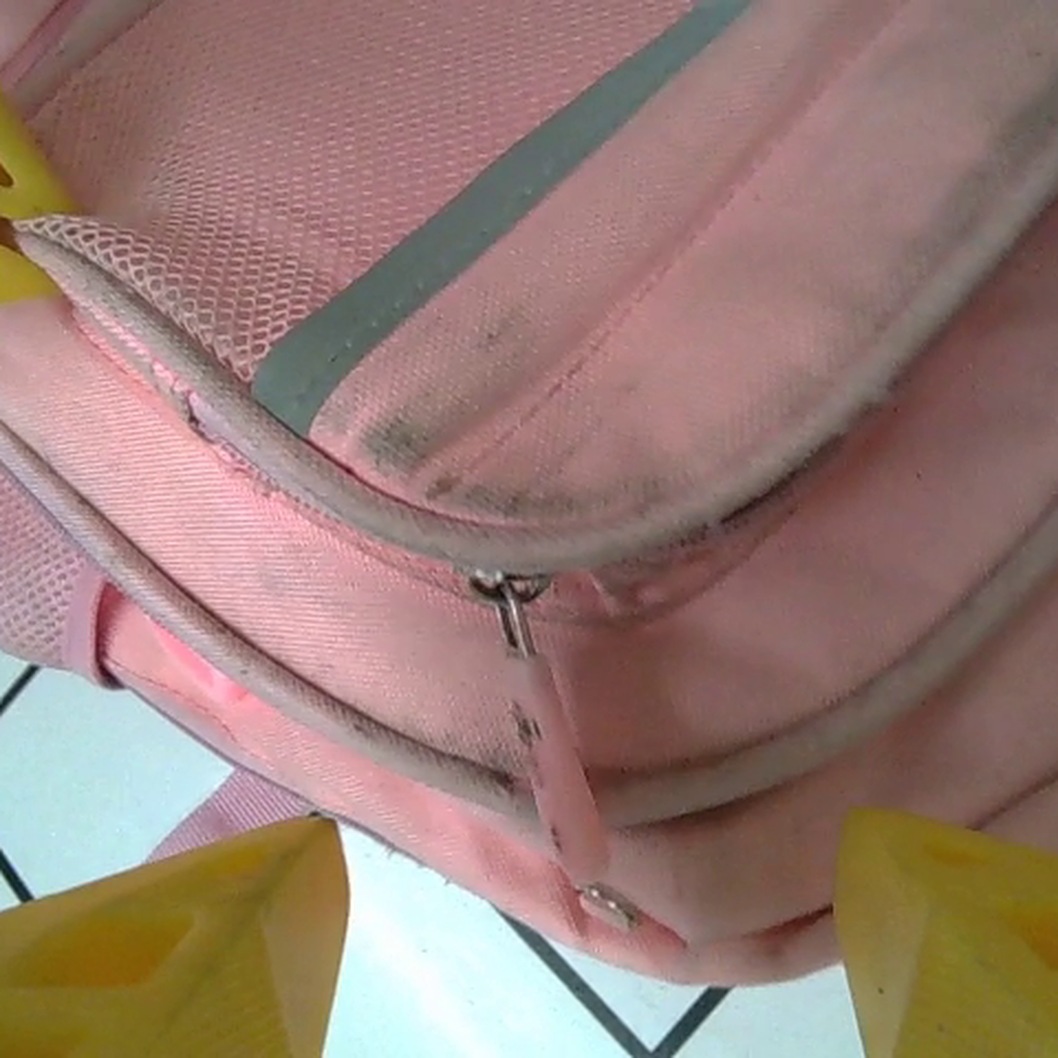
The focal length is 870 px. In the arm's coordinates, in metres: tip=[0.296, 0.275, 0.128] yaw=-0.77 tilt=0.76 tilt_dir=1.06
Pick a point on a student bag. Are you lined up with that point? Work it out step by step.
Student bag: at (810, 289)
Going straight down, the gripper lands at: (620, 845)
Gap right in the image ~ 0.029 m
Gap up in the image ~ 0.063 m
Image right, in the arm's axes = (cos(yaw), sin(yaw)) = (cos(-0.77), sin(-0.77)) = (0.718, -0.696)
Image up, in the arm's axes = (-sin(yaw), cos(yaw)) = (0.696, 0.718)
Move = gap right * image right + gap up * image up = 0.029 * (0.718, -0.696) + 0.063 * (0.696, 0.718) = (0.065, 0.025) m
Goal = tip + move = (0.296, 0.275) + (0.065, 0.025) = (0.361, 0.300) m
Distance to move = sqrt(0.065**2 + 0.025**2) = 0.070 m
Lined up (within 0.02 m)? 0.070 >= 0.02, so no
